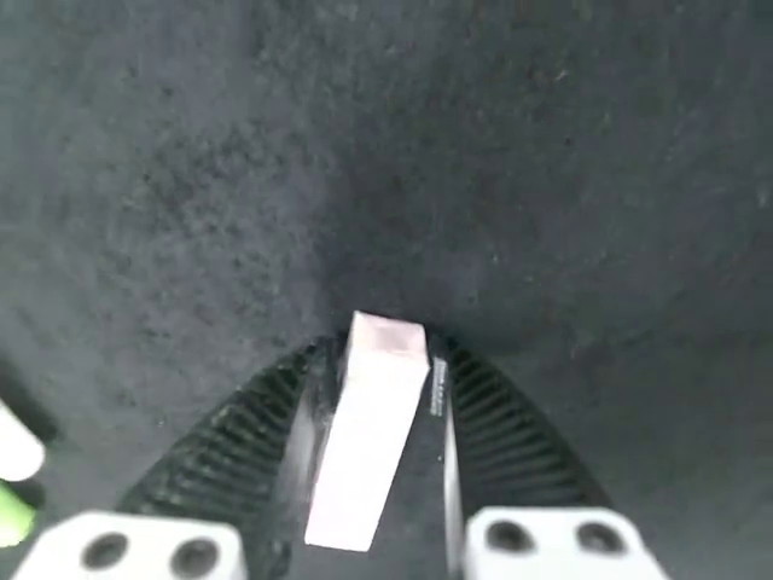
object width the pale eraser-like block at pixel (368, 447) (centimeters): 1.7
